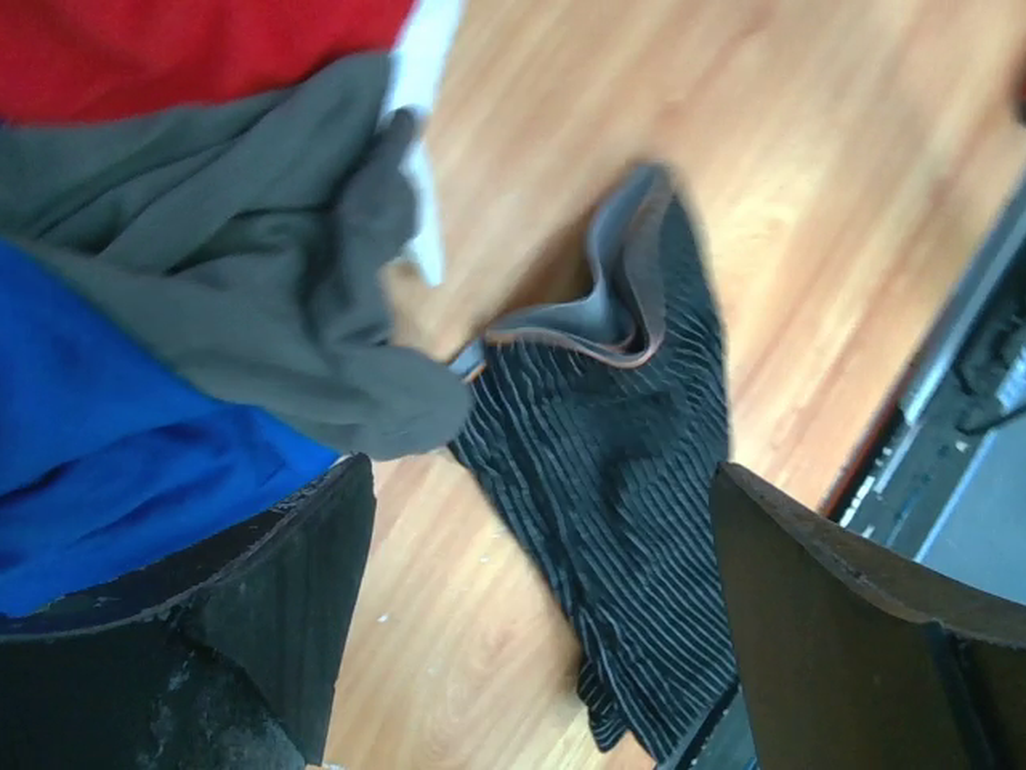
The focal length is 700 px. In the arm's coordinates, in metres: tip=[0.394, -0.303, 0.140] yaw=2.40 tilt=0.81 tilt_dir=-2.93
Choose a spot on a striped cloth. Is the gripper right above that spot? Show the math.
Striped cloth: pixel (589, 445)
Spot straight below the gripper: (420, 397)
Error right in the image: about 0.094 m
Error up in the image: about -0.044 m
Image right, in the arm's axes = (cos(yaw), sin(yaw)) = (cos(2.40), sin(2.40)) = (-0.737, 0.675)
Image up, in the arm's axes = (-sin(yaw), cos(yaw)) = (-0.675, -0.737)
Move = error right * image right + error up * image up = 0.094 * (-0.737, 0.675) + (-0.044) * (-0.675, -0.737) = (-0.040, 0.096) m
Goal = tip + move = (0.394, -0.303) + (-0.040, 0.096) = (0.354, -0.207) m
Distance to move = sqrt((-0.040)^2 + 0.096^2) = 0.104 m
Lined up (within 0.02 m)? 0.104 >= 0.02, so no
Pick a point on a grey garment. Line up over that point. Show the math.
Grey garment: pixel (217, 217)
Spot straight below the gripper: (420, 397)
Error right in the image: about -0.052 m
Error up in the image: about 0.051 m
Image right, in the arm's axes = (cos(yaw), sin(yaw)) = (cos(2.40), sin(2.40)) = (-0.737, 0.675)
Image up, in the arm's axes = (-sin(yaw), cos(yaw)) = (-0.675, -0.737)
Move = error right * image right + error up * image up = -0.052 * (-0.737, 0.675) + 0.051 * (-0.675, -0.737) = (0.004, -0.073) m
Goal = tip + move = (0.394, -0.303) + (0.004, -0.073) = (0.398, -0.376) m
Distance to move = sqrt(0.004^2 + (-0.073)^2) = 0.073 m
Lined up before the move (within 0.02 m)? 0.073 >= 0.02, so no
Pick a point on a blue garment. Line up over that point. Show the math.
Blue garment: pixel (52, 464)
Spot straight below the gripper: (420, 397)
Error right in the image: about -0.092 m
Error up in the image: about -0.006 m
Image right, in the arm's axes = (cos(yaw), sin(yaw)) = (cos(2.40), sin(2.40)) = (-0.737, 0.675)
Image up, in the arm's axes = (-sin(yaw), cos(yaw)) = (-0.675, -0.737)
Move = error right * image right + error up * image up = -0.092 * (-0.737, 0.675) + (-0.006) * (-0.675, -0.737) = (0.072, -0.058) m
Goal = tip + move = (0.394, -0.303) + (0.072, -0.058) = (0.466, -0.361) m
Distance to move = sqrt(0.072^2 + (-0.058)^2) = 0.092 m
Lined up before the move (within 0.02 m)? 0.092 >= 0.02, so no
